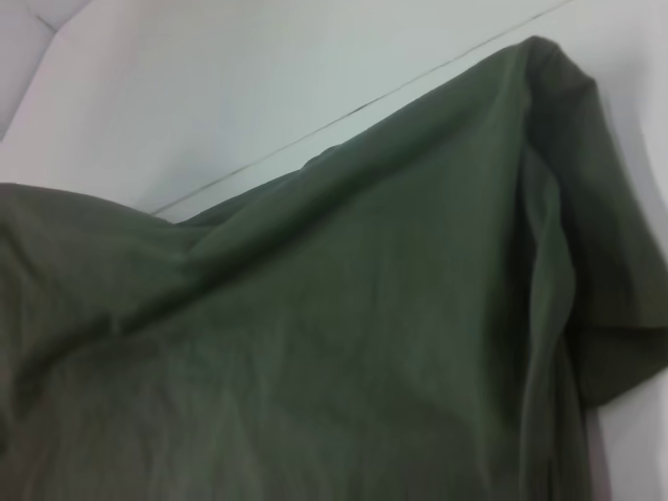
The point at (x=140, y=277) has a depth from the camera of 424 millimetres.
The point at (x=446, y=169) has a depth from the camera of 311 millimetres.
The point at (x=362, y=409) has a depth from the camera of 274 millimetres.
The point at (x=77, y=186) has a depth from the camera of 671 millimetres.
